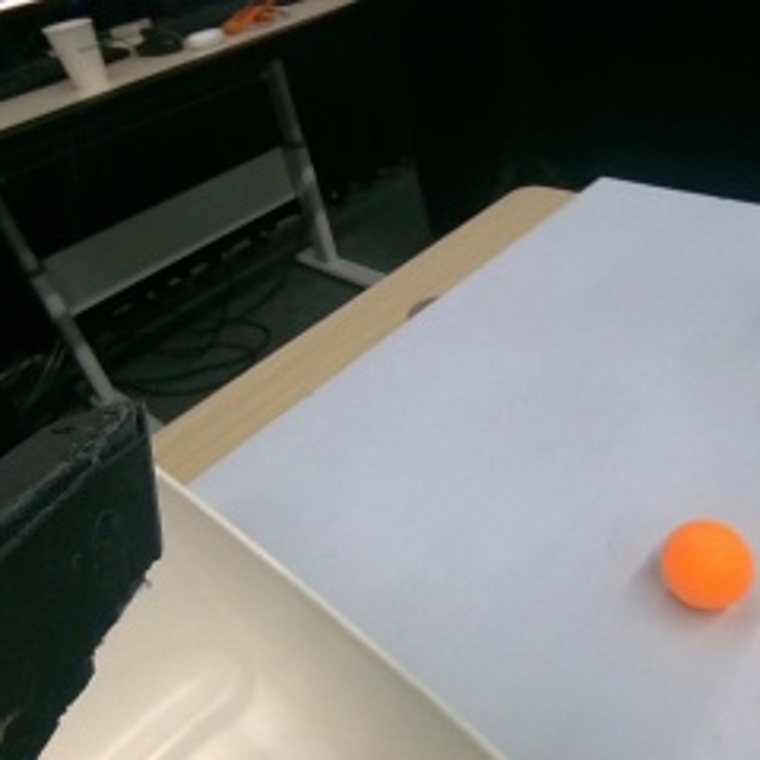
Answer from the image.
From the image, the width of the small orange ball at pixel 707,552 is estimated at 0.039m.
